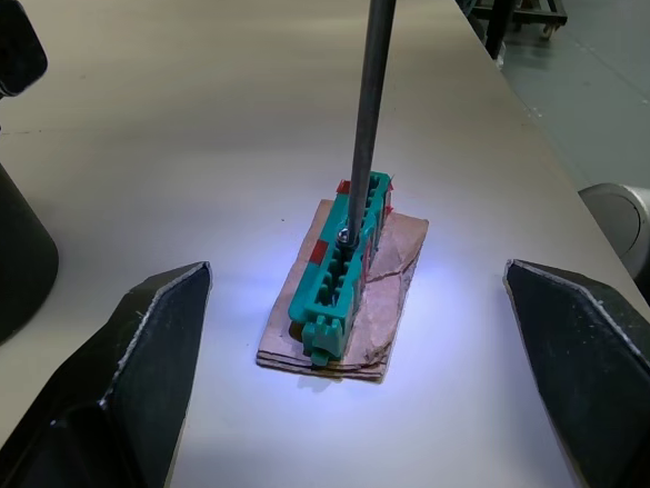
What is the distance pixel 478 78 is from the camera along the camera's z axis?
0.166m

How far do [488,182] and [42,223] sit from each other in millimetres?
125

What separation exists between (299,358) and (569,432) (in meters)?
0.051

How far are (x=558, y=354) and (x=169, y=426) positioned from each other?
0.071m

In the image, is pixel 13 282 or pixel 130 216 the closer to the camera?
pixel 13 282

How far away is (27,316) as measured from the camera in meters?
0.097

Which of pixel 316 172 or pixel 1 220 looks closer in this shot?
pixel 1 220

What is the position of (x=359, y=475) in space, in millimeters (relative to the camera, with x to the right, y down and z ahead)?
(6, 41, 76)

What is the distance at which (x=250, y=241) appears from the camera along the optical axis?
113 mm

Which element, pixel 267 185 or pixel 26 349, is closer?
pixel 26 349

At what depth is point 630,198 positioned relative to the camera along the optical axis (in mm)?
239

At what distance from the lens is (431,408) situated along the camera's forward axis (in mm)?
84

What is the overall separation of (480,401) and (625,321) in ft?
0.099

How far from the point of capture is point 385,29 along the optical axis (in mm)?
61

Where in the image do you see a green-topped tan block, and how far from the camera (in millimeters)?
(342, 280), 87 millimeters

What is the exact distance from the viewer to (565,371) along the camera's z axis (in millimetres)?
76

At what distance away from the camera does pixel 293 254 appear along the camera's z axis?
111mm

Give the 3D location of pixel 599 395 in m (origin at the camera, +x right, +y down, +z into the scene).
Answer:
(0.043, 0.024, 0.067)
